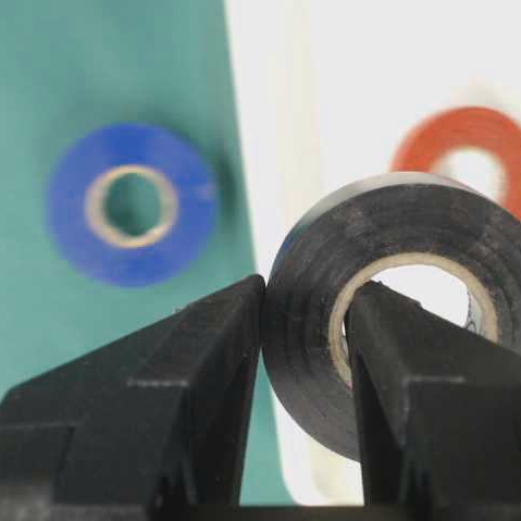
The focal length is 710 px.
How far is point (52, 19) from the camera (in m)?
0.304
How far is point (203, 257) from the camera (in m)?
0.337
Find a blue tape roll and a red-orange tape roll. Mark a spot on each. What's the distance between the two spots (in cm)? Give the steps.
Blue tape roll: pixel (119, 150), depth ~ 30.4 cm
Red-orange tape roll: pixel (483, 128), depth ~ 32.1 cm
Offset across the image ~ 16.1 cm
Depth offset = 32.1 - 30.4 = 1.7 cm
Straight-line distance = sqrt(offset across the image**2 + depth offset**2) = sqrt(16.1**2 + 1.7**2) = 16.2 cm
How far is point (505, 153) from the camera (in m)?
0.326
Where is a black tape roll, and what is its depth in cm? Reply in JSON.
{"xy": [396, 219], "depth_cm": 13.9}
